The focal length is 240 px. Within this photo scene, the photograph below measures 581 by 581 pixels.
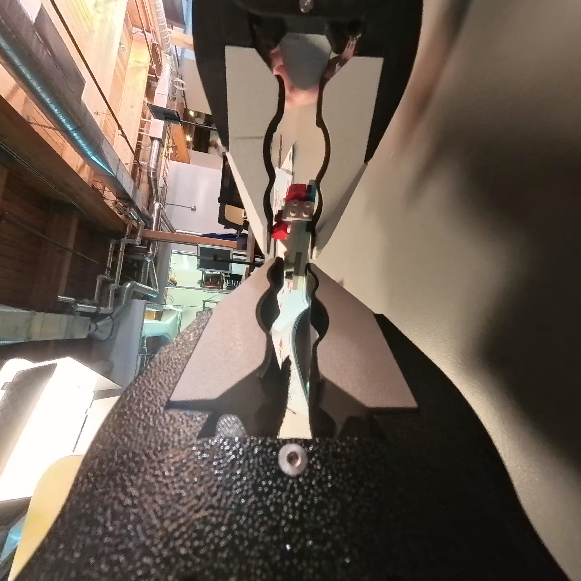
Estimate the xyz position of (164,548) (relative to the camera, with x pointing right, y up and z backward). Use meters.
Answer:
(-0.020, -0.041, -0.039)

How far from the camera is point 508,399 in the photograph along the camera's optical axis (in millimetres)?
82

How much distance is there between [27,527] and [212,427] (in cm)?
61.4

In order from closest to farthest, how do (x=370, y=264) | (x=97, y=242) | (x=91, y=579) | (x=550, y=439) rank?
(x=91, y=579) < (x=550, y=439) < (x=370, y=264) < (x=97, y=242)

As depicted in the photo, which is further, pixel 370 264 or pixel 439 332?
pixel 370 264

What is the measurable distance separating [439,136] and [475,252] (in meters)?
0.066

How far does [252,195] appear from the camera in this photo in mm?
139

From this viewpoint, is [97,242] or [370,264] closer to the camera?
[370,264]

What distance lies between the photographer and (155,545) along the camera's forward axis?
1.55 inches

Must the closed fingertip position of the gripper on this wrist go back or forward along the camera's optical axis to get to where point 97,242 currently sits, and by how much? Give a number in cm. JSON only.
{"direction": "forward", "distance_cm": 433.9}

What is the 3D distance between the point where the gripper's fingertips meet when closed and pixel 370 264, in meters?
0.059

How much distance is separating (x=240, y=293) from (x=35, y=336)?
148.72 inches

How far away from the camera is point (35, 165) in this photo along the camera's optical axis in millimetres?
2692

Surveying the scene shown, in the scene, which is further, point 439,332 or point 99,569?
point 439,332

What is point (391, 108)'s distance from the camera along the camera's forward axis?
0.114 m

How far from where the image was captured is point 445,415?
2.43 inches

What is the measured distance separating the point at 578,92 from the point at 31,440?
0.697 meters

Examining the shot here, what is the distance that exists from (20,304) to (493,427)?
468.6 cm

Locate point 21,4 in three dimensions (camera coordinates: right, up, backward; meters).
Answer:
(-2.083, 2.219, -1.889)

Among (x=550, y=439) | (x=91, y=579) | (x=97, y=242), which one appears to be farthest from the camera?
(x=97, y=242)

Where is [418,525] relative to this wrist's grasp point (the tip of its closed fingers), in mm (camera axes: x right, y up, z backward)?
(22, -55, 111)

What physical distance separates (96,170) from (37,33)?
1.585 metres

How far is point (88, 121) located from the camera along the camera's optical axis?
2.830 m

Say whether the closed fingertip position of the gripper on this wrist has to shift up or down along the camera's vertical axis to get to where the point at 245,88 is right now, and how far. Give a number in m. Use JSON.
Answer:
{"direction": "up", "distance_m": 0.079}

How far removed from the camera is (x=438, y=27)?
0.419 feet

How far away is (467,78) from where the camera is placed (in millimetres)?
108

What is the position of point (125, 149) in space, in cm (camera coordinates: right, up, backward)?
(-324.6, 277.5, -480.3)
